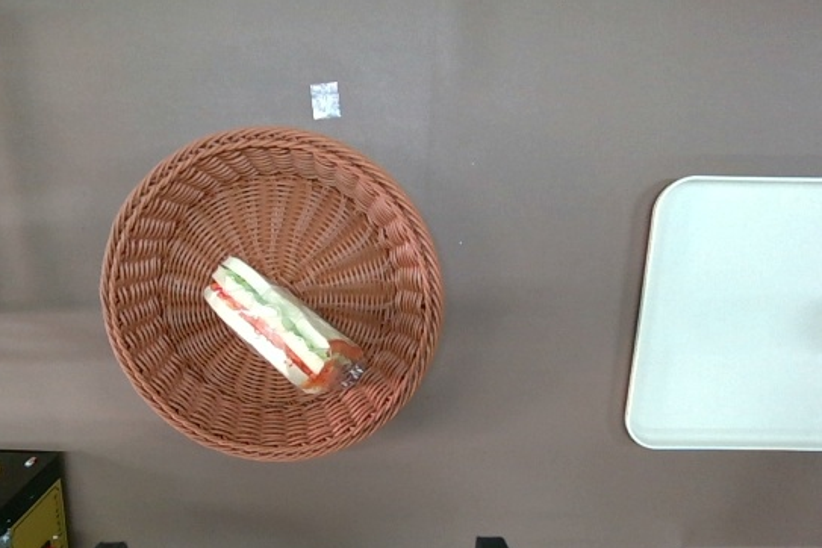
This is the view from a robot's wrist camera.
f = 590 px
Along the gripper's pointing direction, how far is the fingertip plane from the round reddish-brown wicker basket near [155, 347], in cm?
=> 38.6 centimeters
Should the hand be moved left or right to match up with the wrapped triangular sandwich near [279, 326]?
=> left
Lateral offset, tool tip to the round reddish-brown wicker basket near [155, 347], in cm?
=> 16.0 centimeters left
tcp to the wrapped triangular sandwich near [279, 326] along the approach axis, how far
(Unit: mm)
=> 317 millimeters
